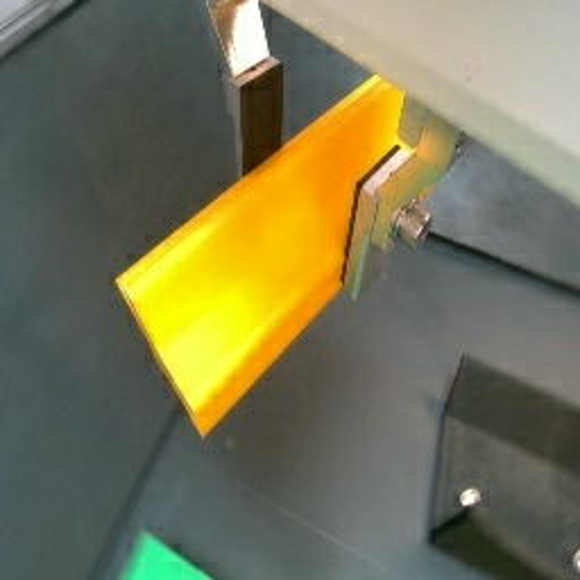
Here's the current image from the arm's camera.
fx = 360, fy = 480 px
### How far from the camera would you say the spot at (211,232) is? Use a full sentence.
Measured from the camera, the spot at (211,232) is 4.4 in away.

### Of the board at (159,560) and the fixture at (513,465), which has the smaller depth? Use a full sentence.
Comparing how far the board at (159,560) and the fixture at (513,465) are from the camera, the nearer is the board.

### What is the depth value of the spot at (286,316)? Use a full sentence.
The spot at (286,316) lies at roughly 4.9 in from the camera.

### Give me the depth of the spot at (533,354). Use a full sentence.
The camera sees the spot at (533,354) at a depth of 12.7 in.

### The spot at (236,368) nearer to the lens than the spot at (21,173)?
yes

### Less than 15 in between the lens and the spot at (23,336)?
yes

